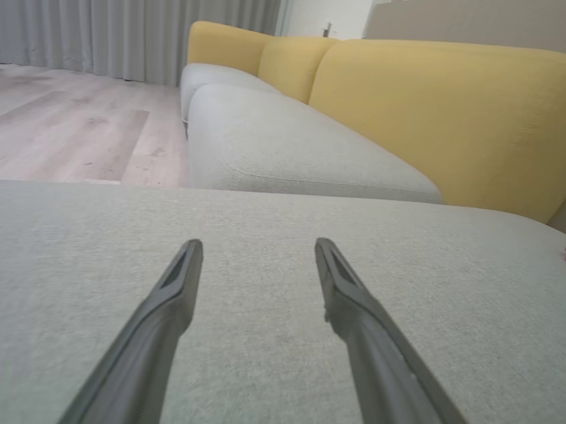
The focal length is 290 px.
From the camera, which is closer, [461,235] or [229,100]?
[461,235]

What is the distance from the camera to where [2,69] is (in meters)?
2.276

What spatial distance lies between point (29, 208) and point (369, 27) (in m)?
1.896

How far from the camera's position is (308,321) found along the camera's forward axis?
18.8 cm

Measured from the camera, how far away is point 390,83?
100.9 cm

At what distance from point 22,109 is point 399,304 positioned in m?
2.132

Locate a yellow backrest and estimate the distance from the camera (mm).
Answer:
[458, 112], 767 mm

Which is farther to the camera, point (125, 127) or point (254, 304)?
point (125, 127)

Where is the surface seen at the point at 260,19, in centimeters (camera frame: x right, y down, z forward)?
(-24.4, -210.3, 319.5)

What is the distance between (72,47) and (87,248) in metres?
3.614

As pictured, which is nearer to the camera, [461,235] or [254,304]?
[254,304]

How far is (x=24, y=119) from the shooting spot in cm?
137.4

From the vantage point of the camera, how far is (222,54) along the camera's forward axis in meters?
2.448

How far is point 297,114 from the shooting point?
0.979 metres

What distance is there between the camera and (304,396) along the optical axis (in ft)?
0.476

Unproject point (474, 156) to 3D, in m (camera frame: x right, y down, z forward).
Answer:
(0.451, -0.129, 0.717)

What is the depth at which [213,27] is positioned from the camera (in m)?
2.373

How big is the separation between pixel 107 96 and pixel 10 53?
1.499 metres
